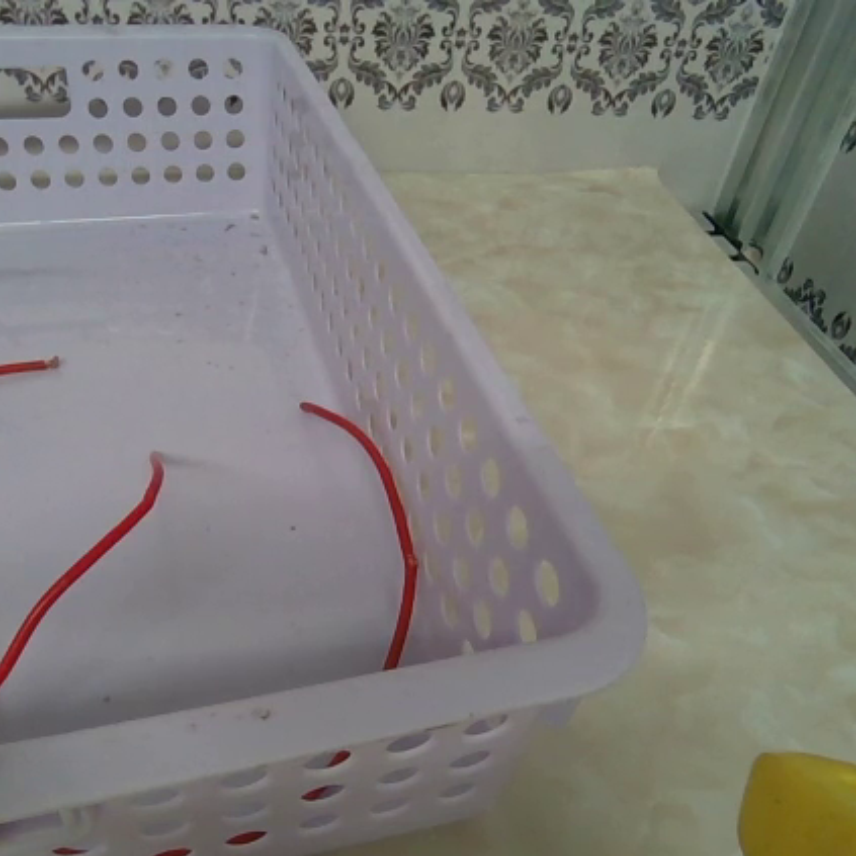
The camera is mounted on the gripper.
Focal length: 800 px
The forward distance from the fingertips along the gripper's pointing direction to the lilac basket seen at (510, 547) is 7.2cm.
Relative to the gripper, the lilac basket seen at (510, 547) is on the right.
